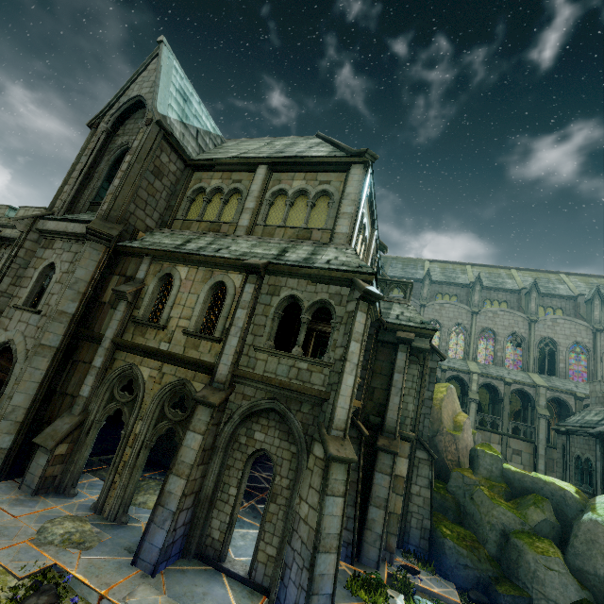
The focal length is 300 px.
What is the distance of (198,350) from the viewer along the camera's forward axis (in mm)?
9781

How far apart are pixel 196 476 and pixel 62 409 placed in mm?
6125

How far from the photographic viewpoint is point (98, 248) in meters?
11.2

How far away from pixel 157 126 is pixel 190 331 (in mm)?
9513

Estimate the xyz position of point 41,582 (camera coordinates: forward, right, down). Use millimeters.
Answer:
(6105, -5256, 5676)

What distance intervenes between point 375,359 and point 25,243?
15159mm

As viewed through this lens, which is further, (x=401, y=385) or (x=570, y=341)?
(x=570, y=341)

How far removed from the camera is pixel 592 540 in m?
9.71

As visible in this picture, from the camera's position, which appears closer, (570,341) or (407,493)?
(407,493)

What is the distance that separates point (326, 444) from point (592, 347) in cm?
4054

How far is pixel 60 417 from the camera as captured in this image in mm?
9852

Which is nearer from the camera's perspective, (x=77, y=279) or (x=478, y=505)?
(x=77, y=279)

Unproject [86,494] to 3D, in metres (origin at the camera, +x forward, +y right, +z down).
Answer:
(9.78, -6.98, 6.22)

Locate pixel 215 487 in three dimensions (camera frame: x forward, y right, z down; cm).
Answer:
(840, -240, 516)

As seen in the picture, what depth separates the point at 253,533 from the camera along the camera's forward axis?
32.8 feet

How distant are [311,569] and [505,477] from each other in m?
10.6

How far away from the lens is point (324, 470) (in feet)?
23.3

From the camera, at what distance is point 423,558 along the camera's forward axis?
11.2 meters

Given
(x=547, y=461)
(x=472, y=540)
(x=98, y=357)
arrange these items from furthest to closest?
(x=547, y=461)
(x=472, y=540)
(x=98, y=357)

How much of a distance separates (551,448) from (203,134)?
3929cm

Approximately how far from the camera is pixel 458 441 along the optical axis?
15133 mm

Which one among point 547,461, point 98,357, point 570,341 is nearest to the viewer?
point 98,357

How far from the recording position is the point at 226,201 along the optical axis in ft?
45.3
